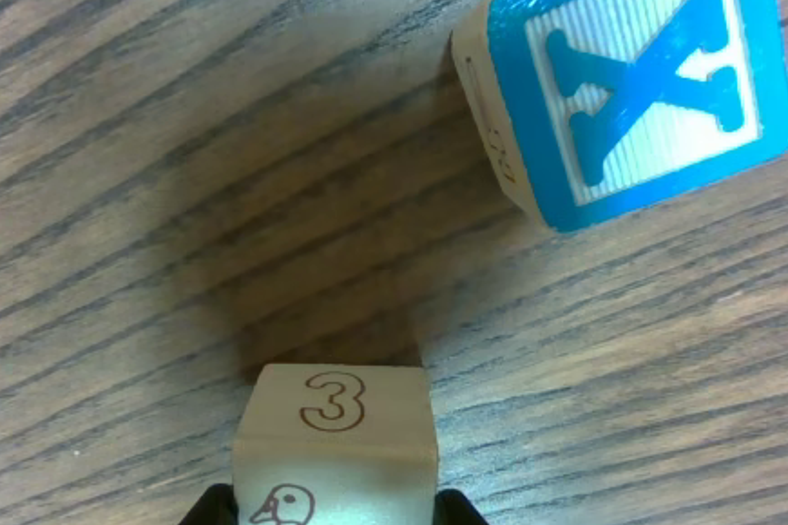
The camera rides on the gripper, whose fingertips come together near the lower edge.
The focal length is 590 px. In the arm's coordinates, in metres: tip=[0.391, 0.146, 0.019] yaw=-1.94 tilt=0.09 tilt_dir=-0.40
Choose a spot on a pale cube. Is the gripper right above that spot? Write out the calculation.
Pale cube: at (332, 469)
Going straight down, the gripper lands at: (354, 518)
Error right in the image ≈ -0.003 m
Error up in the image ≈ 0.013 m
Image right, in the arm's axes = (cos(yaw), sin(yaw)) = (cos(-1.94), sin(-1.94)) = (-0.361, -0.933)
Image up, in the arm's axes = (-sin(yaw), cos(yaw)) = (0.933, -0.361)
Move = error right × image right + error up × image up = -0.003 × (-0.361, -0.933) + 0.013 × (0.933, -0.361) = (0.013, -0.002) m
Goal = tip + move = (0.391, 0.146) + (0.013, -0.002) = (0.404, 0.144) m
Distance to move = √(0.013² + (-0.002)²) = 0.013 m
Lined up (within 0.02 m)? 0.013 < 0.02, so yes
